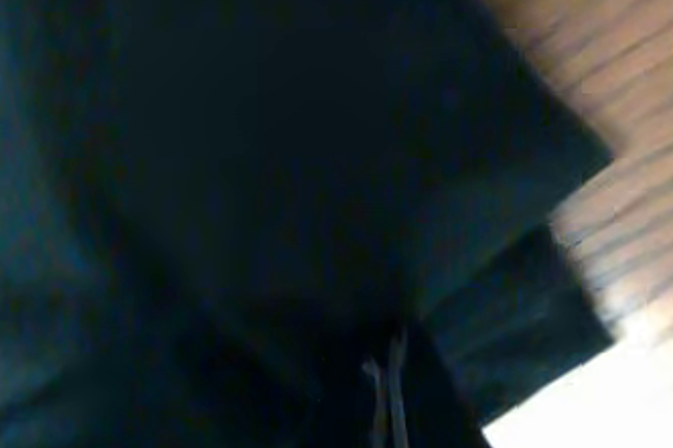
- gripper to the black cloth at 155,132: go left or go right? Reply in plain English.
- For alignment with the black cloth at 155,132, the direction of travel is left.
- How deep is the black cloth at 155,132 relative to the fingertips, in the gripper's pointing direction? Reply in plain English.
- Depth-wise, along the approach, the black cloth at 155,132 lies in front of the fingers by 2.1 centimeters.
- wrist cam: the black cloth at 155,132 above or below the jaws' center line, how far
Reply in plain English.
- In the tool frame, the black cloth at 155,132's up/down displacement from the approach line is 2.8 centimeters up.
